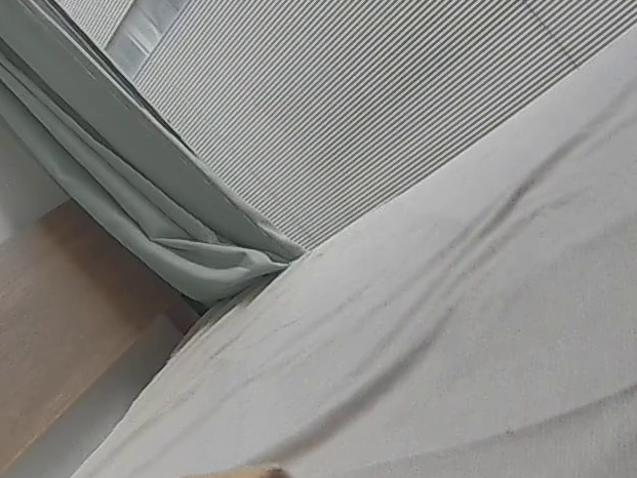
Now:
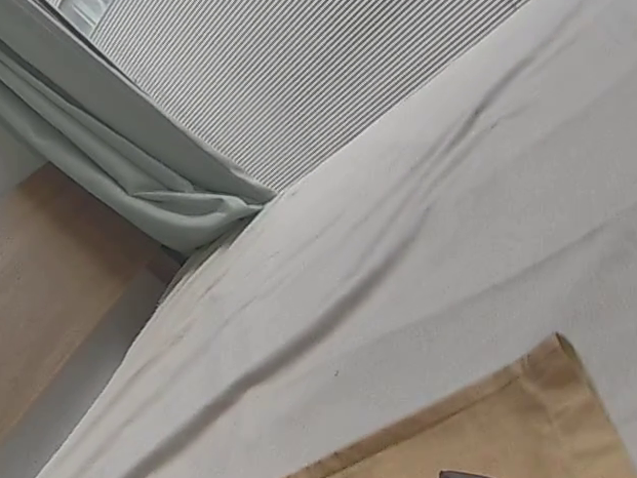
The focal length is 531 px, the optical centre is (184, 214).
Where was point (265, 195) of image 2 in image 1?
[291, 252]
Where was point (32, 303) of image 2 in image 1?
[40, 343]
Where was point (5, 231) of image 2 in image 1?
[22, 265]
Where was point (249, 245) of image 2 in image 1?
[266, 309]
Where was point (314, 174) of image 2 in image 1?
[343, 236]
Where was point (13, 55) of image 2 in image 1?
[44, 87]
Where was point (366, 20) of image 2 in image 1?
[409, 76]
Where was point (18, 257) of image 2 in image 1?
[31, 295]
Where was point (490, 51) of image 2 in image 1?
[539, 122]
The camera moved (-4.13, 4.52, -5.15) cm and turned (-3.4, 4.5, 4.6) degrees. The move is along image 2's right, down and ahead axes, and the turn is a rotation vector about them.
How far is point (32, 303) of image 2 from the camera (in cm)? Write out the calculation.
Same point in image 1: (40, 343)
Lens distortion: small
Without the rotation = (40, 343) rotated by (3.4, -4.5, -4.6) degrees = (6, 326)
Disparity in x = 6 - 32 = -26 px
Pixels from centre = 6 - 184 = -178 px
Depth = (focal length × move right - pixels from centre × move ahead) / disparity = (531 × (-4.13) - (-178) × (-5.15)) / (-26) = (-2193.03 - 916.7) / (-26) = -3109.73 / (-26) = 119.6 cm
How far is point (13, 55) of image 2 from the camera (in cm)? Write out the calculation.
Same point in image 1: (44, 87)
Lens distortion: too large to triangulate
Estimated depth ≈ 128.0 cm
